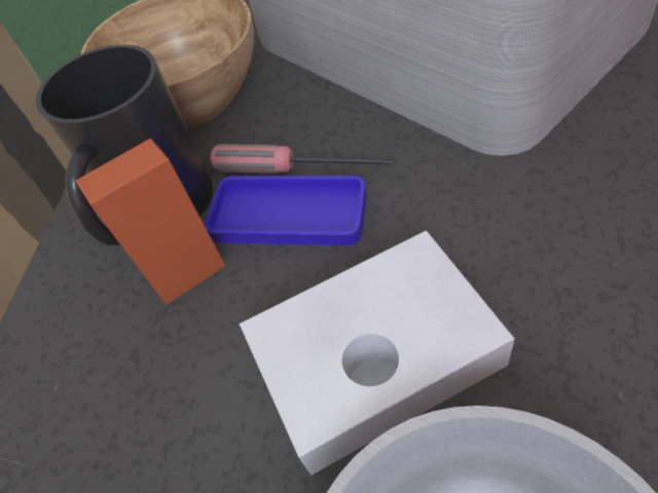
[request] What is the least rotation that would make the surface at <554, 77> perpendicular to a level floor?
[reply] roughly 0°
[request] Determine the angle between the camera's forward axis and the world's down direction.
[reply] roughly 38°
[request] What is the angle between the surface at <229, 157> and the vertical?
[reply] roughly 40°
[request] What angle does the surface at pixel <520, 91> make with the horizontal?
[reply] roughly 90°
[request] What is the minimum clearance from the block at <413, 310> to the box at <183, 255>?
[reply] roughly 6.4 cm
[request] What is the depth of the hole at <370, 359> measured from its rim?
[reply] roughly 3.0 cm
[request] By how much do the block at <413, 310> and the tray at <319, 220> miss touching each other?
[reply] roughly 3.6 cm
